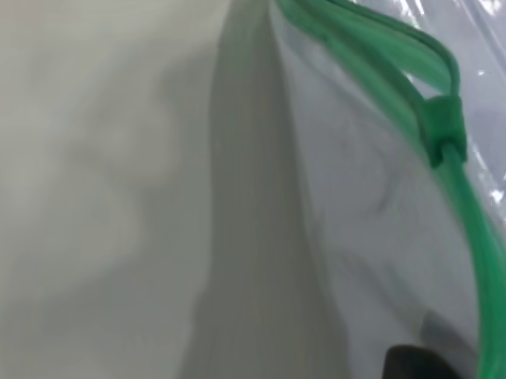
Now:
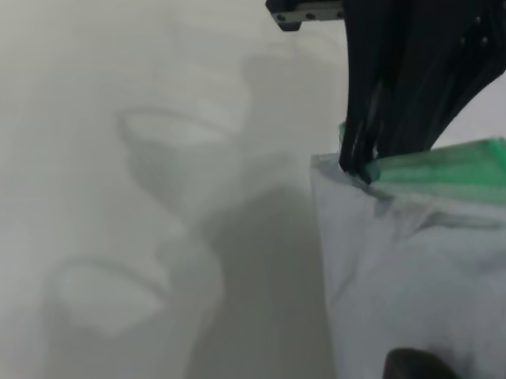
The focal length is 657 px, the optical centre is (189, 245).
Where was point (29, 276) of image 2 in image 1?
out of view
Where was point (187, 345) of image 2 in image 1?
[171, 231]
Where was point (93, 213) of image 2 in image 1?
[30, 34]
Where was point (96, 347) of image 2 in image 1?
[41, 245]
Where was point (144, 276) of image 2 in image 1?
[109, 130]
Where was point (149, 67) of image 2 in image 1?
out of view
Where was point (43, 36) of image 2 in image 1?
out of view
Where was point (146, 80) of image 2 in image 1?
out of view
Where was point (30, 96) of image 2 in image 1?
out of view
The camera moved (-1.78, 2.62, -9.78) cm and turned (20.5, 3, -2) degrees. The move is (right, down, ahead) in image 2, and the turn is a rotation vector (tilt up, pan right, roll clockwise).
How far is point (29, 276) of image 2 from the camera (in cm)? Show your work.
Same point in image 1: out of view, so can't triangulate
Estimated depth ≈ 30.7 cm
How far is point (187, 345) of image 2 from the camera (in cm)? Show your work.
Same point in image 1: (171, 231)
Lens distortion: small
Without the rotation = (171, 231) rotated by (-20.5, -3, 2) degrees = (130, 474)
Disparity in y = 474 - 345 = 129 px
Pixels from centre = 474 - 245 = 229 px
Depth = (focal length * move down - pixels from centre * move ahead) / disparity = (657 * 2.62 - 229 * (-9.78)) / 129 = (1721.34 - (-2239.62)) / 129 = 3960.96 / 129 = 30.7 cm
